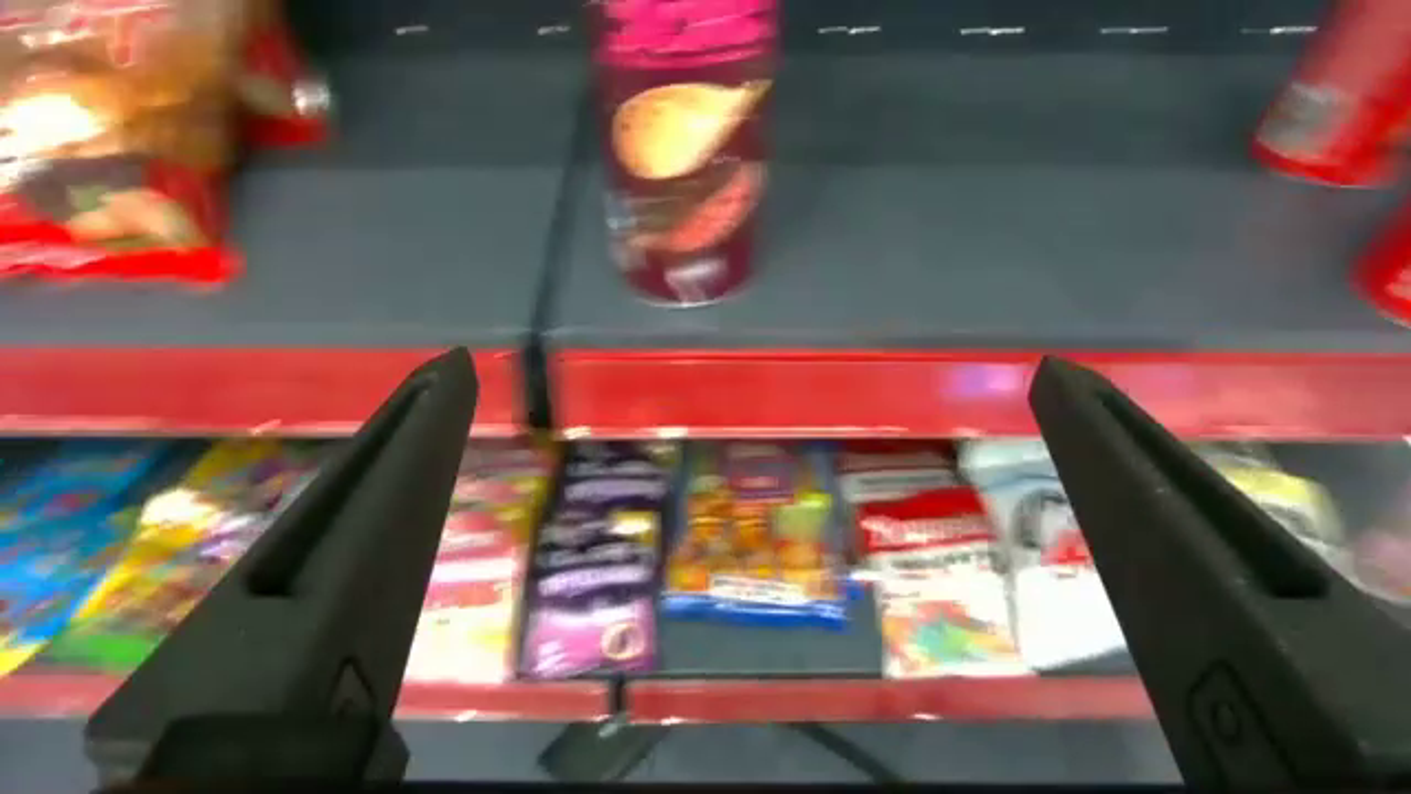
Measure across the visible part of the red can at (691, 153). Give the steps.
True size ≈ 6.2 cm
Endpoints: (605, 153), (763, 153)
Size in the image = 763 - 605 = 158 px
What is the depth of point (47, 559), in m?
0.717
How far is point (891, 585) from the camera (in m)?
0.652
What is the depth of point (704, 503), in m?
0.694
